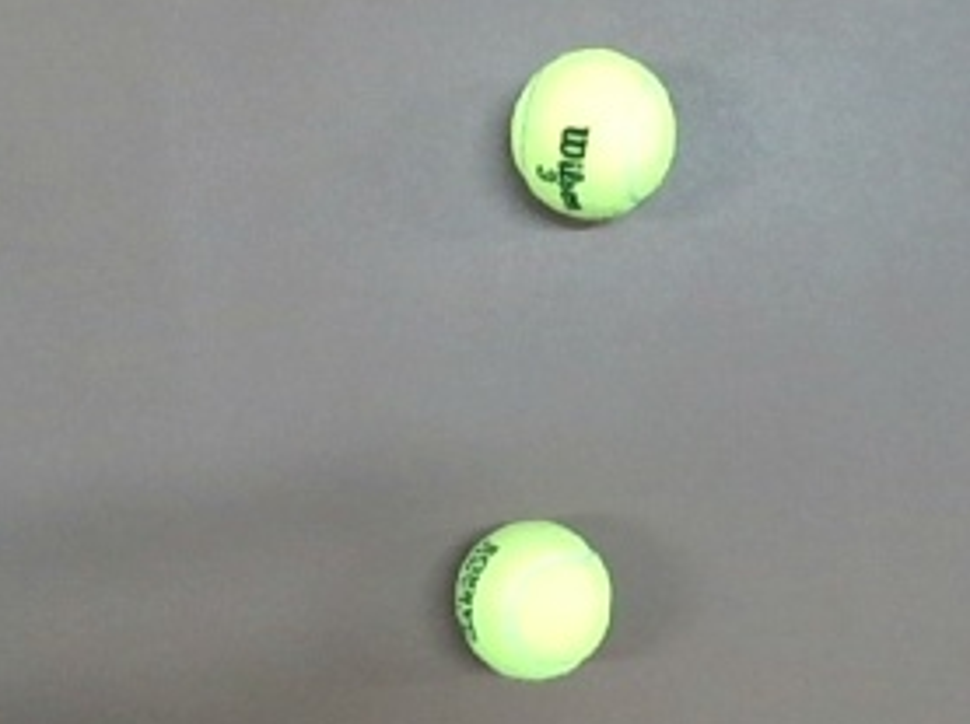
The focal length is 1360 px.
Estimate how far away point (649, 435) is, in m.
0.611
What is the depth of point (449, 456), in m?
0.612
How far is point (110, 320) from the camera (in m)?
0.603
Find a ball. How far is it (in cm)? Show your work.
Pixel: (593, 117)
Edge pixels: (593, 50), (593, 218)
Size in pixels = 218 - 50 = 168 px
True size ≈ 6.6 cm
Distance from the camera = focal length × true size / size in pixels = 1360 × 6.6 / 168 = 53.4 cm
